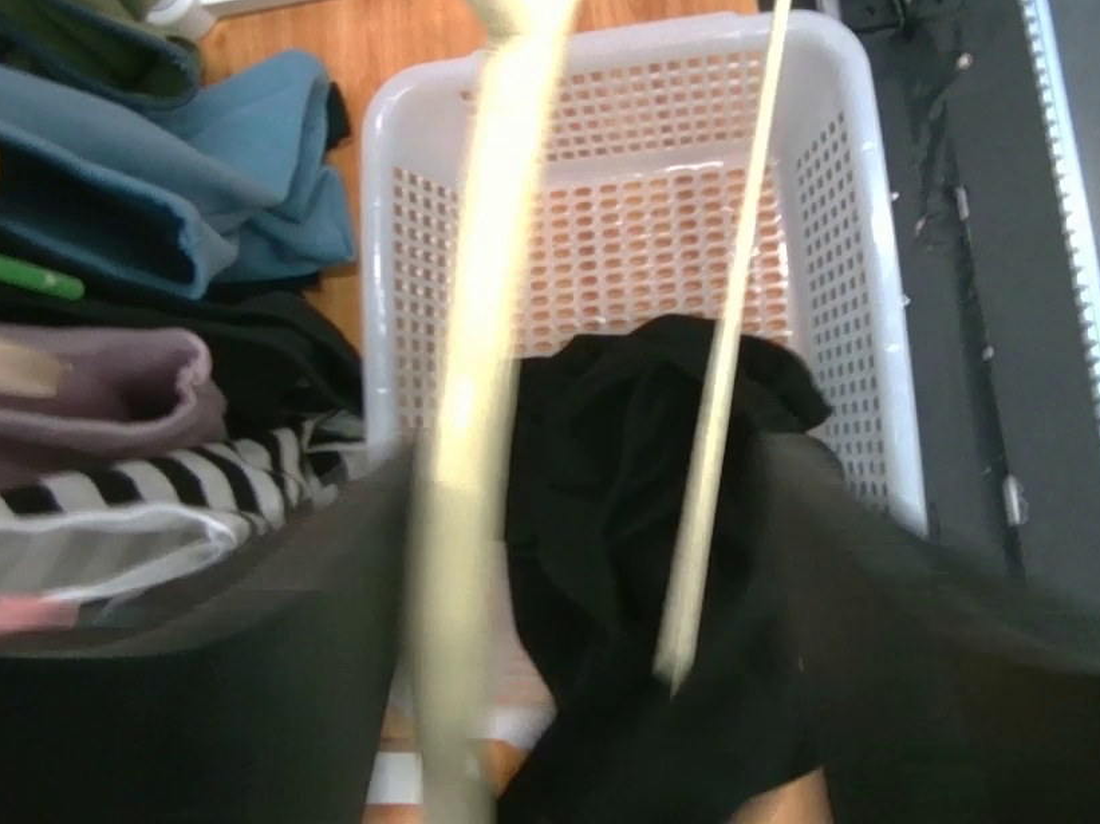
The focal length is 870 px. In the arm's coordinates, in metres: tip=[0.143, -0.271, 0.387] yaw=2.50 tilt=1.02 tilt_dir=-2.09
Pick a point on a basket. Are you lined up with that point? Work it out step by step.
Basket: at (663, 78)
Going straight down, the gripper lands at: (725, 468)
Error right in the picture ~ -0.028 m
Error up in the picture ~ 0.209 m
Picture right, in the arm's axes = (cos(yaw), sin(yaw)) = (cos(2.50), sin(2.50)) = (-0.801, 0.598)
Picture up, in the arm's axes = (-sin(yaw), cos(yaw)) = (-0.598, -0.801)
Move = error right * picture right + error up * picture up = -0.028 * (-0.801, 0.598) + 0.209 * (-0.598, -0.801) = (-0.103, -0.184) m
New position = tip + move = (0.143, -0.271) + (-0.103, -0.184) = (0.040, -0.455) m
Length of the move = sqrt((-0.103)**2 + (-0.184)**2) = 0.211 m
Lined up (within 0.02 m)? 0.211 >= 0.02, so no
